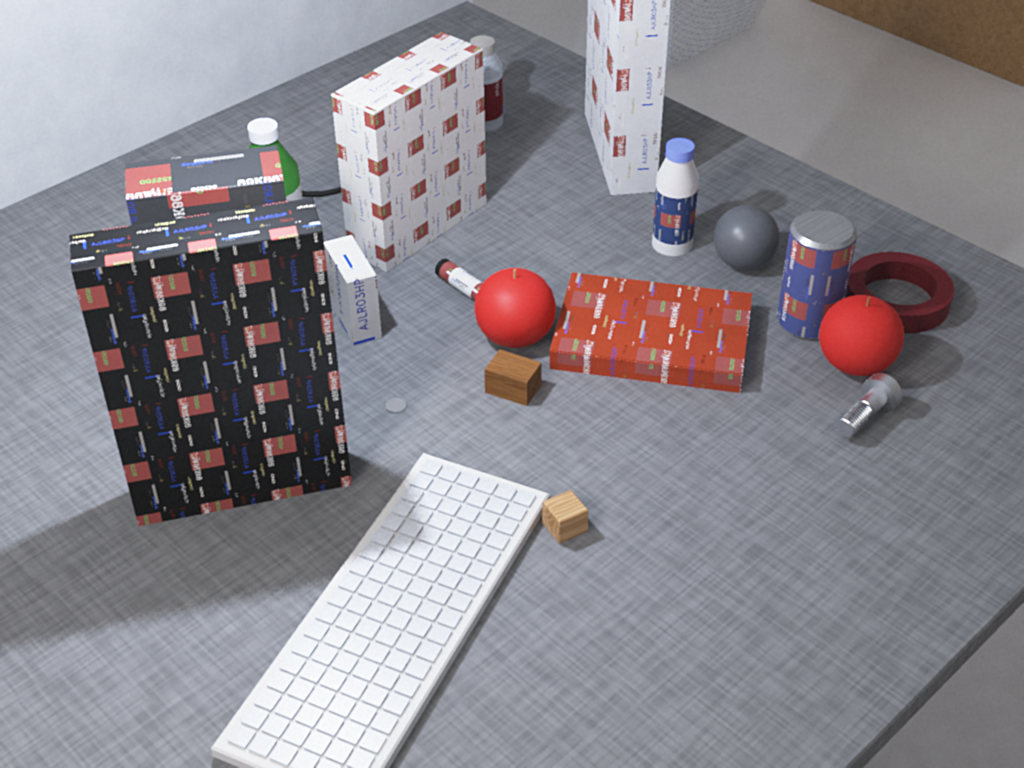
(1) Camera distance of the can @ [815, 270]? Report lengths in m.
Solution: Estimated at 1.43 m.
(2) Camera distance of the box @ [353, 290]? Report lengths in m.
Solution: Estimated at 1.44 m.
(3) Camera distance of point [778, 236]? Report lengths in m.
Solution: Estimated at 1.55 m.
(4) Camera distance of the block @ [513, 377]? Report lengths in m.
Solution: Estimated at 1.40 m.
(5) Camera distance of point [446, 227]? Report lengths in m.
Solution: Estimated at 1.64 m.
